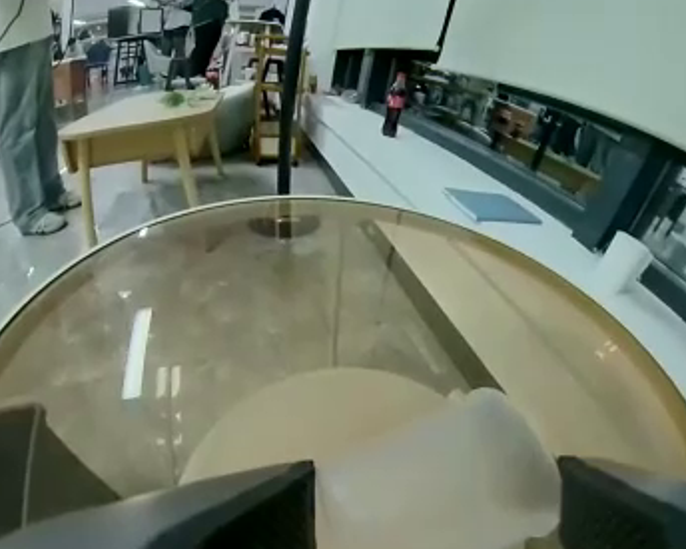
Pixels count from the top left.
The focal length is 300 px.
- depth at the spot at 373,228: 40.8 cm.
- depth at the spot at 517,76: 65.8 cm.
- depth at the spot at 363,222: 40.7 cm.
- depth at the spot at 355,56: 231.4 cm.
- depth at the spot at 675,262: 45.7 cm.
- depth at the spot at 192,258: 34.7 cm.
